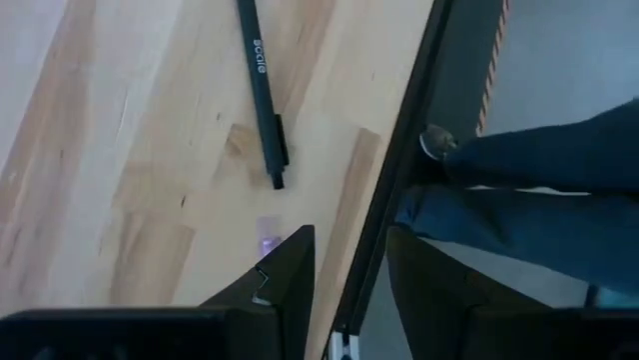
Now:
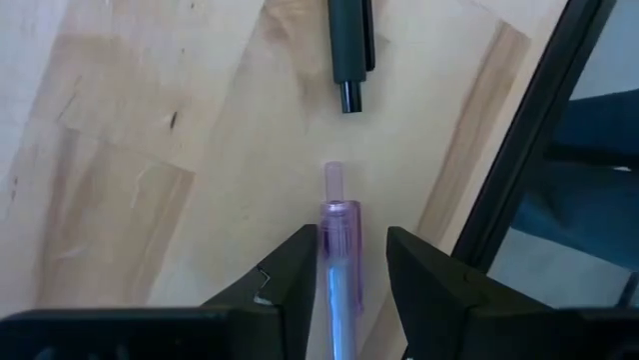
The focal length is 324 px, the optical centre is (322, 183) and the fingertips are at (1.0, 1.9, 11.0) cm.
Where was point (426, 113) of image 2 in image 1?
[321, 184]
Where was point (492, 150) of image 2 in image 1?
[367, 203]
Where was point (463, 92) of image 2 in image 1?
[344, 171]
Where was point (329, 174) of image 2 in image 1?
[265, 223]
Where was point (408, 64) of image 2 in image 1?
[308, 159]
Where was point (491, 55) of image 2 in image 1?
[357, 148]
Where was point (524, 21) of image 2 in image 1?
[374, 126]
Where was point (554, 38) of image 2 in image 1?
[395, 133]
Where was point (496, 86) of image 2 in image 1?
[362, 163]
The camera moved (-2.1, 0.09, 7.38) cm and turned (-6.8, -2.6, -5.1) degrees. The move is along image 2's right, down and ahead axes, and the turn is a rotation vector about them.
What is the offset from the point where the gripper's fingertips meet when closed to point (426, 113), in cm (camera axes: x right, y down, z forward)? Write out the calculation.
In image 1: (321, 184)
Lens distortion: small
Without the rotation = (321, 184) rotated by (6.8, 2.6, 5.1) degrees = (337, 146)
Parallax in x = 337 - 426 = -89 px
Pixels from centre = 337 - 322 = 15 px
Depth = (focal length * move right - pixels from centre * move ahead) / parallax = (324 * (-2.1) - 15 * 7.38) / (-89) = (-680.4 - 110.7) / (-89) = -791.1 / (-89) = 8.9 cm
Right of the camera = (x - centre x) * depth / focal length = (426 - 322) * 8.9 / 324 = 2.9 cm
Down from the camera = (y - centre y) * depth / focal length = (113 - 183) * 8.9 / 324 = -1.9 cm
From the fingertips = (right, down, depth) - fingertips = (2.9, -1.9, 8.9) - (1.0, 1.9, 11.0) = (1.9, -3.8, -2.1) cm
Would the fingertips close on that exact spot? no
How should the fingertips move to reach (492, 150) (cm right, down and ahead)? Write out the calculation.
In image 1: (367, 203)
Lens distortion: small
Without the rotation = (367, 203) rotated by (6.8, 2.6, 5.1) degrees = (382, 169)
Parallax in x = 382 - 492 = -110 px
Pixels from centre = 382 - 322 = 60 px
Depth = (focal length * move right - pixels from centre * move ahead) / parallax = (324 * (-2.1) - 60 * 7.38) / (-110) = (-680.4 - 442.8) / (-110) = -1123.2 / (-110) = 10.2 cm
Right of the camera = (x - centre x) * depth / focal length = (492 - 322) * 10.2 / 324 = 5.4 cm
Down from the camera = (y - centre y) * depth / focal length = (150 - 183) * 10.2 / 324 = -1.0 cm
From the fingertips = (right, down, depth) - fingertips = (5.4, -1.0, 10.2) - (1.0, 1.9, 11.0) = (4.4, -2.9, -0.8) cm
Would the fingertips close on that exact spot? no
